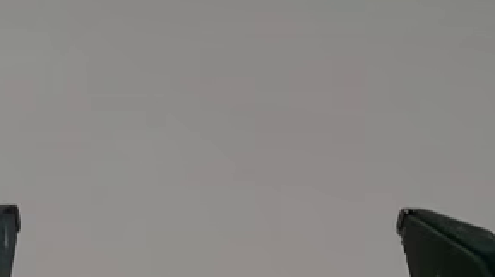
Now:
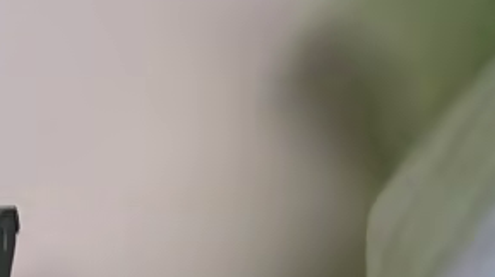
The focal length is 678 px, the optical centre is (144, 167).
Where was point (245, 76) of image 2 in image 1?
[340, 73]
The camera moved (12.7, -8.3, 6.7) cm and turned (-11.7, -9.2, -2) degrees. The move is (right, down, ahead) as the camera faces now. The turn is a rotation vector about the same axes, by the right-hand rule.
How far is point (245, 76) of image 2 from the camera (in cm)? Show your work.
Same point in image 1: (340, 73)
Lens distortion: small
Corrected for the turn = (340, 73) rotated by (11.7, 9.2, 2) degrees = (486, -76)
Parallax in x = 486 - 245 = 241 px
Pixels from centre = 486 - 144 = 342 px
Depth = (focal length * move right - pixels from centre * move ahead) / parallax = (678 * 12.7 - 342 * 6.7) / 241 = (8610.6 - 2291.4) / 241 = 6319.2 / 241 = 26.2 cm
